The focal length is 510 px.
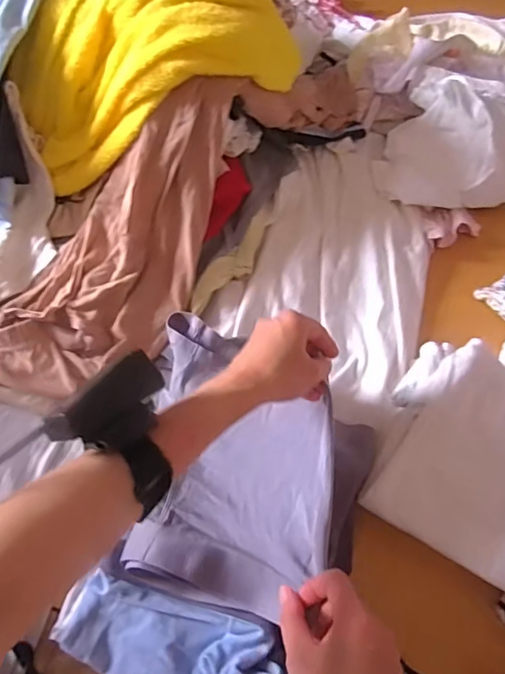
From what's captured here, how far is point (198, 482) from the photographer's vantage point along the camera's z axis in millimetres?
469

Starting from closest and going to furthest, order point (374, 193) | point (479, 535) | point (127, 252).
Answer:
point (479, 535) → point (127, 252) → point (374, 193)

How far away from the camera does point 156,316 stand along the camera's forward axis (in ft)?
1.828

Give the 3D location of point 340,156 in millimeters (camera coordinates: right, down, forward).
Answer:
(119, -248, 695)

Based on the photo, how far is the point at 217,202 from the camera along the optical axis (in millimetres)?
608

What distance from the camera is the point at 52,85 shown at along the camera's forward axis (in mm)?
556

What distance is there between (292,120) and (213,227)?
17.5 centimetres

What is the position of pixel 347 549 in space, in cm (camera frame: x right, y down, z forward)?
(8.8, 19.8, 49.7)

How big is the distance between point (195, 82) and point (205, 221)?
14.6cm

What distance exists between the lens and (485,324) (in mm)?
647

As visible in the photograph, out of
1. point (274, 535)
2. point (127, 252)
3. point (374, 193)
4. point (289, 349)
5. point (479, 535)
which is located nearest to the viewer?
point (289, 349)

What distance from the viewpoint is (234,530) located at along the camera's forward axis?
0.448 metres

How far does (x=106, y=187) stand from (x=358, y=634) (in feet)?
1.585

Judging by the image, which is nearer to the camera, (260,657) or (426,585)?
(260,657)

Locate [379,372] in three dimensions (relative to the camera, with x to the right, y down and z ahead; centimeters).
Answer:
(14.1, 3.8, 58.4)

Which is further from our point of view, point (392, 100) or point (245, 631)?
point (392, 100)

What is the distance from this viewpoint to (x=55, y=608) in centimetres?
44.2

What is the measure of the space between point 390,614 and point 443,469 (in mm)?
144

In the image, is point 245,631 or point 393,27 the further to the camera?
point 393,27

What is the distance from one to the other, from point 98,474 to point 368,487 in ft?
0.989

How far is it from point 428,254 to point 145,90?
1.305ft

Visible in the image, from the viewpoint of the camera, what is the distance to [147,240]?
0.560m

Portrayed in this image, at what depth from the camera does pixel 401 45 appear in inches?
29.32
